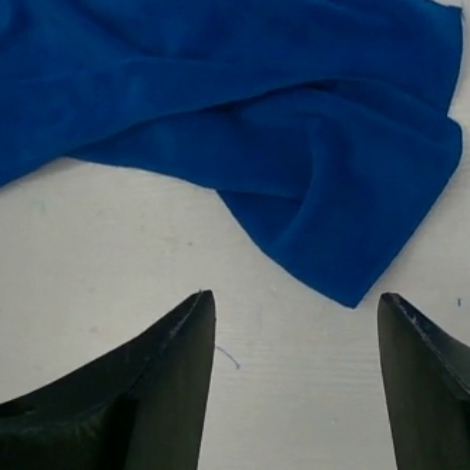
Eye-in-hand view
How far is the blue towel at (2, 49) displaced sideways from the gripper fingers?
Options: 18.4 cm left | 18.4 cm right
18.4 cm left
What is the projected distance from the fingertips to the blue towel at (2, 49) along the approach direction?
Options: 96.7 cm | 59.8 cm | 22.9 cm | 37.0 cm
22.9 cm
